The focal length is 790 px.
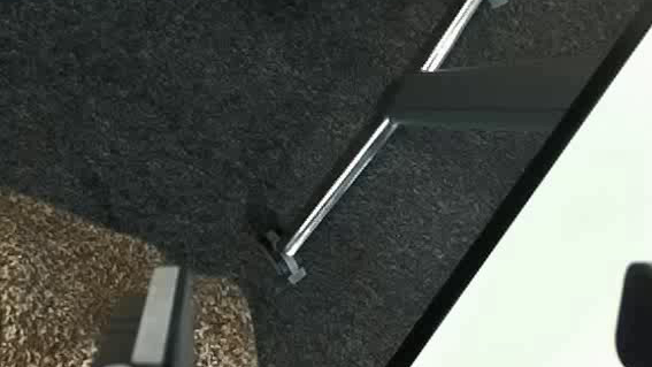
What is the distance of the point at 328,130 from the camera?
4.151ft

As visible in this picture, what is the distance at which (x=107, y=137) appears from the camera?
3.792ft

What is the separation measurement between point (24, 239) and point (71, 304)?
5.7 cm

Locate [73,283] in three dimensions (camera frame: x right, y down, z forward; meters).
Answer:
(-0.160, 0.063, 0.484)

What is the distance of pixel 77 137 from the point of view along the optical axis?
3.745 feet

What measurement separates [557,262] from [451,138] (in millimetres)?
812

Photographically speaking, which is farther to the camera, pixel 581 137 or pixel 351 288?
pixel 351 288

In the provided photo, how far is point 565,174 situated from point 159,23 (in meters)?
0.786

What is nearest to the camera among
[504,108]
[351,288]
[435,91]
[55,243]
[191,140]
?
[55,243]

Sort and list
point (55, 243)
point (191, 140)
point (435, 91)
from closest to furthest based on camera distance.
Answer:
1. point (55, 243)
2. point (435, 91)
3. point (191, 140)

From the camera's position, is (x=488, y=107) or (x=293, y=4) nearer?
(x=488, y=107)

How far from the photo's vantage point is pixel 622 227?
536mm

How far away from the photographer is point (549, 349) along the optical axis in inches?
21.12

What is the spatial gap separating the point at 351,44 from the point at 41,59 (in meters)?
0.477

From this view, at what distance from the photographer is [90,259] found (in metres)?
0.529

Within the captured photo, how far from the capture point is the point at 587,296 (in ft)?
1.763

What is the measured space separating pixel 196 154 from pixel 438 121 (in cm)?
39.5

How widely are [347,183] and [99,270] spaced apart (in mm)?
637

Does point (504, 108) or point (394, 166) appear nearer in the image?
point (504, 108)

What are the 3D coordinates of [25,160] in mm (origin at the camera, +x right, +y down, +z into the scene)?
(-442, -34, 1121)

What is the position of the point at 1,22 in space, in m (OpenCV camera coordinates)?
(-0.466, -0.232, 1.093)

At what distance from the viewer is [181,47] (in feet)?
3.864

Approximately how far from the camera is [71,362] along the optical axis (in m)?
0.417
